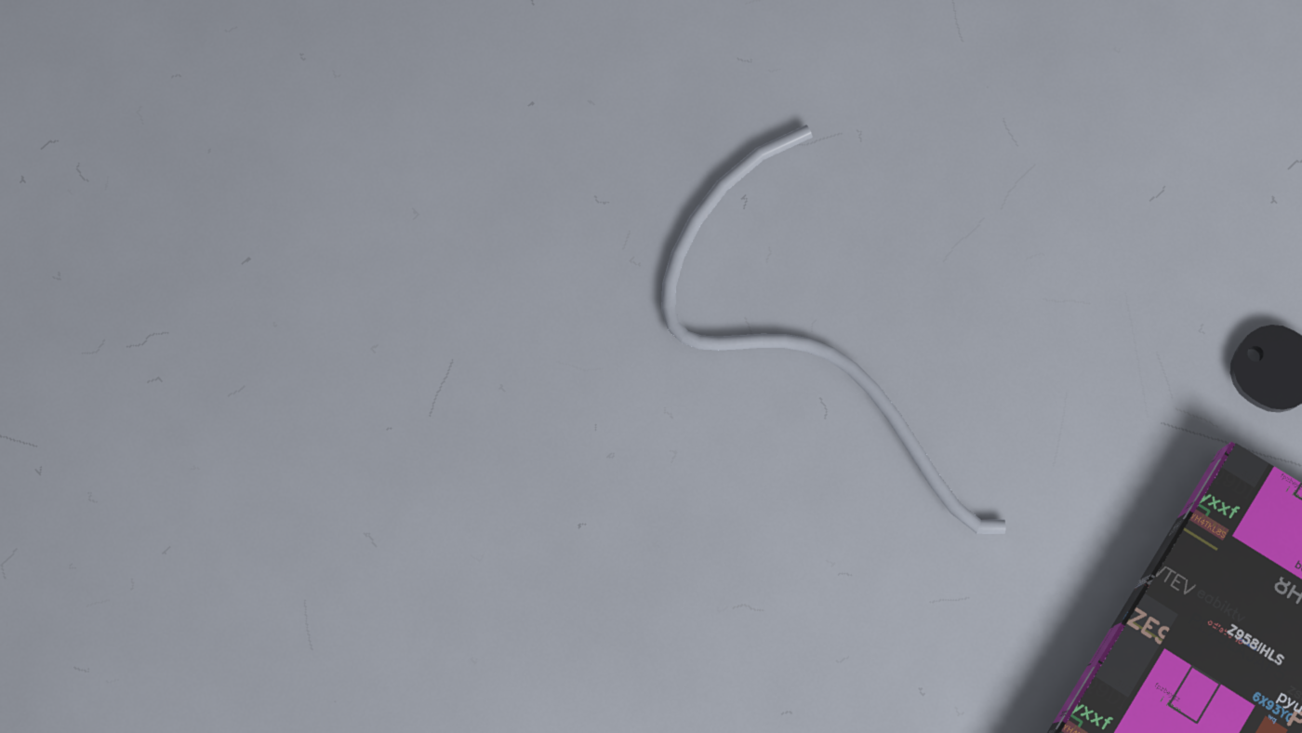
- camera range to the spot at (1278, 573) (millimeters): 501
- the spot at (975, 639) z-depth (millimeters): 513
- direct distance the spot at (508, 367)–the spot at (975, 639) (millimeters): 133
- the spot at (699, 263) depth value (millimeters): 534
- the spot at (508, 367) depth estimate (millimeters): 530
